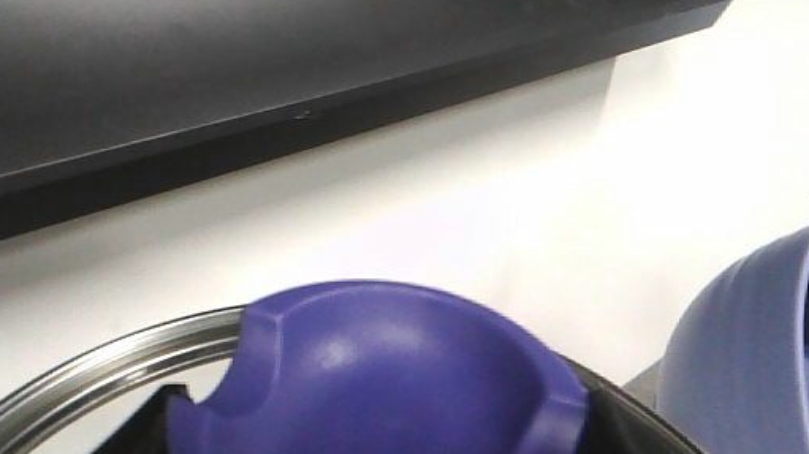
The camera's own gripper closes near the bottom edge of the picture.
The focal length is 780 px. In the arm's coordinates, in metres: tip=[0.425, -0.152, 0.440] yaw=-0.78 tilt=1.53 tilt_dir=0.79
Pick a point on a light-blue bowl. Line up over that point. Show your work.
Light-blue bowl: pixel (793, 416)
Going straight down, the gripper lands at: (386, 444)
Offset right in the picture ≈ 0.102 m
Offset up in the picture ≈ 0.076 m
Picture right, in the arm's axes = (cos(yaw), sin(yaw)) = (cos(-0.78), sin(-0.78)) = (0.711, -0.703)
Picture up, in the arm's axes = (-sin(yaw), cos(yaw)) = (0.703, 0.711)
Move = offset right · picture right + offset up · picture up = 0.102 · (0.711, -0.703) + 0.076 · (0.703, 0.711) = (0.126, -0.018) m
Goal = tip + move = (0.425, -0.152) + (0.126, -0.018) = (0.551, -0.170) m
Length of the move = √(0.126² + (-0.018)²) = 0.127 m
Lined up already (within 0.02 m)? 0.127 ≥ 0.02, so no
